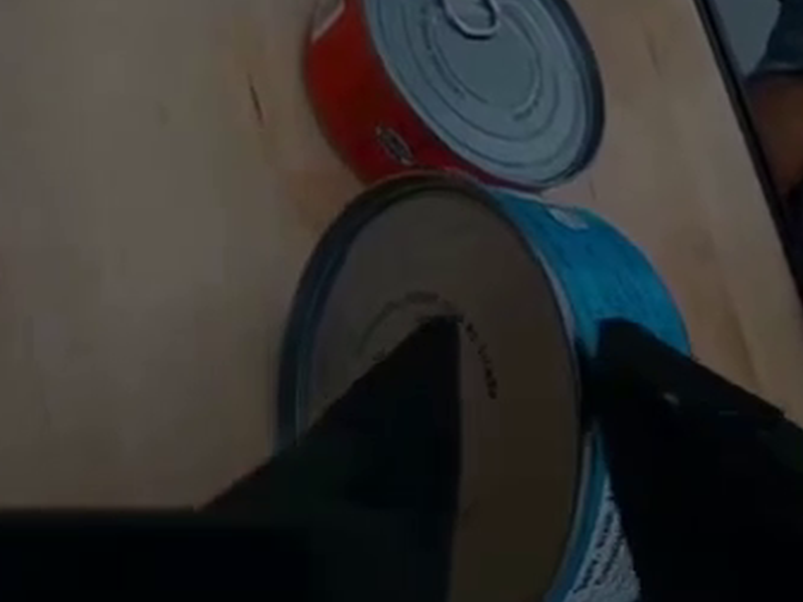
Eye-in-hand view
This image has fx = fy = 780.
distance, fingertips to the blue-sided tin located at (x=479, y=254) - 2 centimetres
